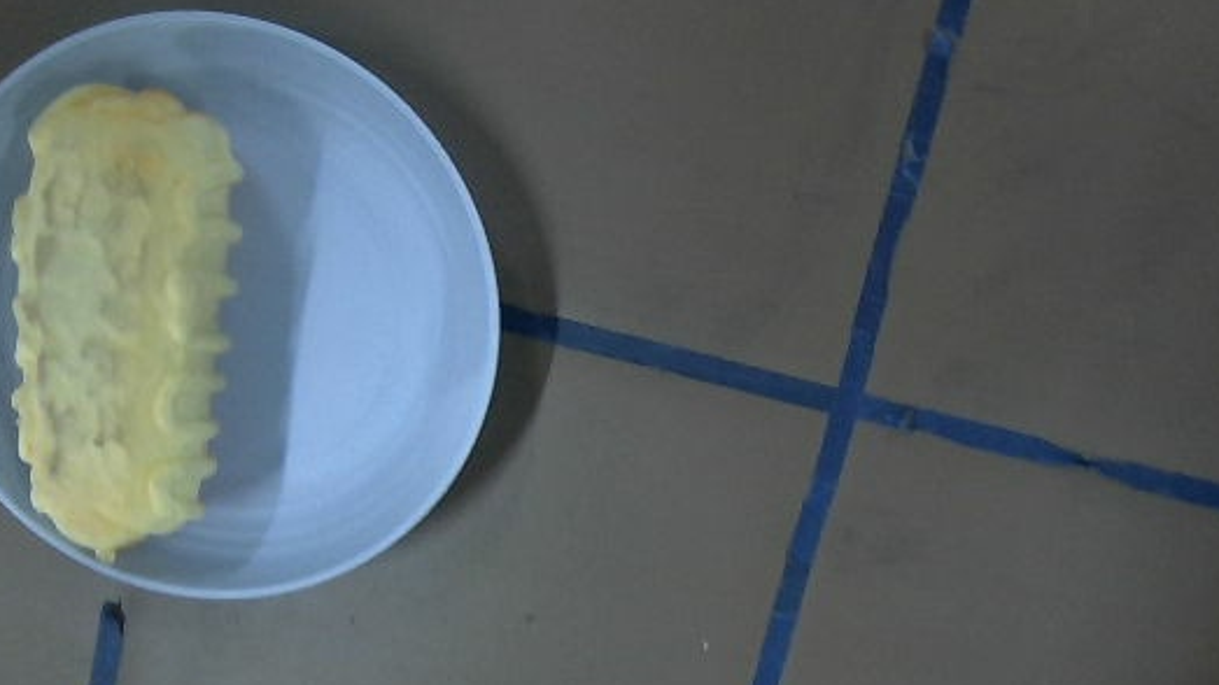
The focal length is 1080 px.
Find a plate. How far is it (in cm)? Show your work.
Location: (362, 318)
Edge pixels: (240, 17), (240, 597)
Size in the image = 597 - 17 = 580 px
Physical size ~ 19.7 cm
Depth = focal length * physical size / size in the image = 1080 * 19.7 / 580 = 36.7 cm
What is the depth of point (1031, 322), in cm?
39.0
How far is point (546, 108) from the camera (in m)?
0.379
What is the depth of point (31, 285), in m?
0.347
